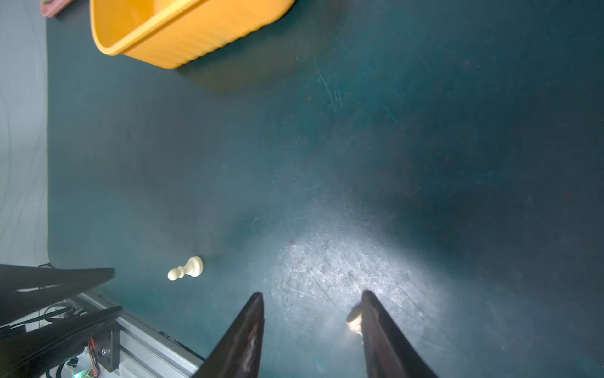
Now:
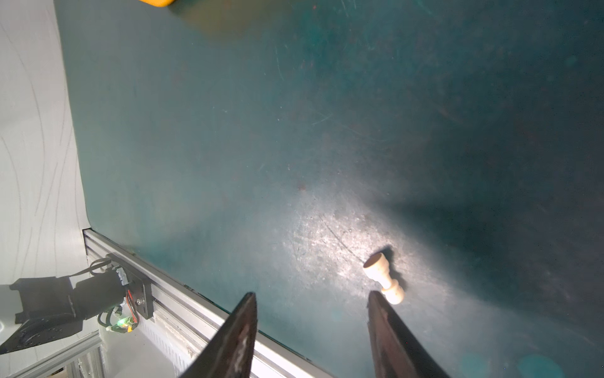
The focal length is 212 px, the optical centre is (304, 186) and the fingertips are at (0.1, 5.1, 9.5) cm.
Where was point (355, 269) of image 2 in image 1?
[339, 321]
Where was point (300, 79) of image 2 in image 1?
[294, 152]
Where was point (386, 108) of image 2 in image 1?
[365, 186]
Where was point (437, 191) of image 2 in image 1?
[406, 257]
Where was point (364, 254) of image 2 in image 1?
[347, 308]
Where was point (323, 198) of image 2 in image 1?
[312, 254]
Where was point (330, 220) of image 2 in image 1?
[317, 274]
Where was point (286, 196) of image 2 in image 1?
[277, 249]
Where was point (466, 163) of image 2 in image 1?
[425, 236]
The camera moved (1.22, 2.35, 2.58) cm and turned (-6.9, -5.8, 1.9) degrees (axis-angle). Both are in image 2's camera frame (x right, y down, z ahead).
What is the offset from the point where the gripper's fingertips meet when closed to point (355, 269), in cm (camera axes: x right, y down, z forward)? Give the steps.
Match in image 1: (339, 321)
Lens distortion: small, but non-square pixels can throw off triangulation
Depth ≈ 15.4 cm
Right of the camera ≈ 3.7 cm
Down from the camera ≈ 5.6 cm
Offset = (right, down, depth) − fingertips = (3.7, 5.6, 15.4) − (0.1, 5.1, 9.5) = (3.6, 0.5, 5.9) cm
Between the fingers? no
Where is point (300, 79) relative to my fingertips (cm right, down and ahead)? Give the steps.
Match in image 1: (294, 152)
Lens distortion: small, but non-square pixels can throw off triangulation
Depth ≈ 16.2 cm
Right of the camera ≈ -0.3 cm
Down from the camera ≈ -7.6 cm
Offset = (right, down, depth) − fingertips = (-0.3, -7.6, 16.2) − (0.1, 5.1, 9.5) = (-0.4, -12.7, 6.7) cm
Between the fingers? no
